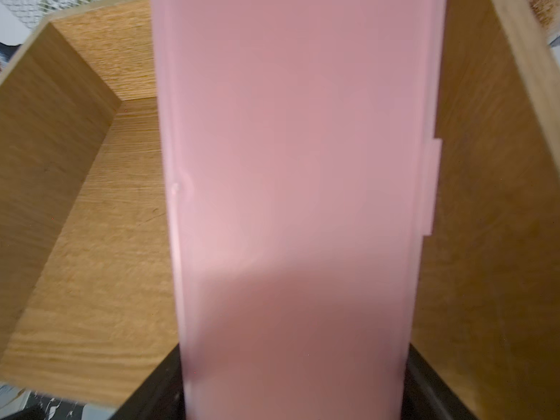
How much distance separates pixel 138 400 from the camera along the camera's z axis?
0.220 ft

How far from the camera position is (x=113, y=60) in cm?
22.9

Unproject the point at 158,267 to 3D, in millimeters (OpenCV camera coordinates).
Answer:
(-87, 39, 176)

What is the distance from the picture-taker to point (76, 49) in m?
0.224

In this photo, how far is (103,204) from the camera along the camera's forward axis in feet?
0.701

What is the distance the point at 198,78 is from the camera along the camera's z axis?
6.5 cm

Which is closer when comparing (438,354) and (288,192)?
(288,192)

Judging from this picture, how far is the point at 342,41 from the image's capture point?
0.210 feet

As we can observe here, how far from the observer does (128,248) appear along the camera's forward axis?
0.189m

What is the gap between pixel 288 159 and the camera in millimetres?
67

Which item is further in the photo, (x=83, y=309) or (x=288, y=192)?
(x=83, y=309)

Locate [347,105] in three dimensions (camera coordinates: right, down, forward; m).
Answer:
(0.019, -0.027, 0.066)

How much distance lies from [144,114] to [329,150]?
24.9cm

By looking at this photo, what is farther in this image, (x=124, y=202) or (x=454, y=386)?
(x=124, y=202)

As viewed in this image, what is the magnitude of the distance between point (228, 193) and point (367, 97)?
46 millimetres

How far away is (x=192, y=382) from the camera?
0.259 feet

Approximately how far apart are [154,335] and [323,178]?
0.502 ft

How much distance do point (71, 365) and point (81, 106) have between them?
0.660 feet

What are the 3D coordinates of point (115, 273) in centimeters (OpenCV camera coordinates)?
(-12.1, 4.4, 18.2)

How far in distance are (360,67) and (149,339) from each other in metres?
0.179

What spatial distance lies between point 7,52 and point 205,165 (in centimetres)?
61.2

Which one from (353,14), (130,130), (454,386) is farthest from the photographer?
(130,130)

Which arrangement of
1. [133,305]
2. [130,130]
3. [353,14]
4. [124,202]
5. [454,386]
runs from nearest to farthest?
1. [353,14]
2. [454,386]
3. [133,305]
4. [124,202]
5. [130,130]
